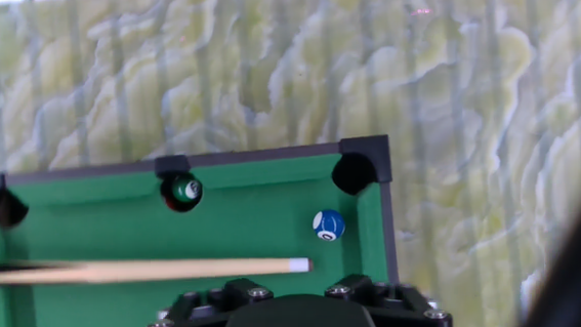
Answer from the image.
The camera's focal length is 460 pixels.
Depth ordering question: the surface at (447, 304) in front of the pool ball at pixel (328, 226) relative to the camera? No
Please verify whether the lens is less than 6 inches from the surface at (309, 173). No
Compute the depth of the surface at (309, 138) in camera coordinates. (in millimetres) 445
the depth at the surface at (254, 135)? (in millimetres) 446
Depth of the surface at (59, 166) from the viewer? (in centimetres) 44.9
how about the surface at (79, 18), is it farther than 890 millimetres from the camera No
